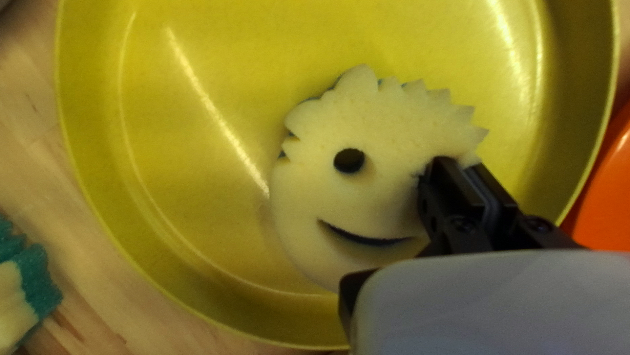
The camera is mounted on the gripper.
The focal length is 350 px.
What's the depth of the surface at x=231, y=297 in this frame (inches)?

7.9

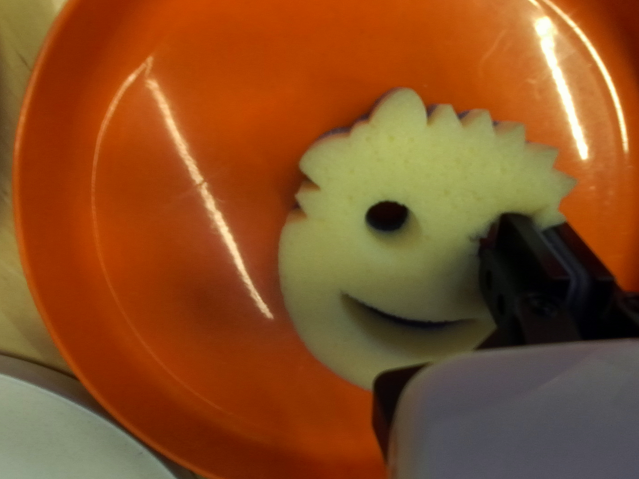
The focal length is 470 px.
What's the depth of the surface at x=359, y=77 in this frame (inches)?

6.8

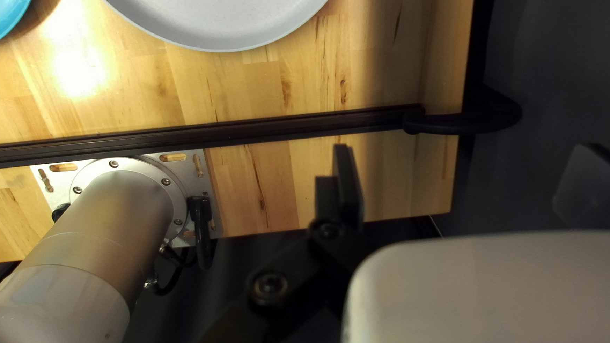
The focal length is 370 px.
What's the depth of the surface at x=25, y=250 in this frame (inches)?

18.0

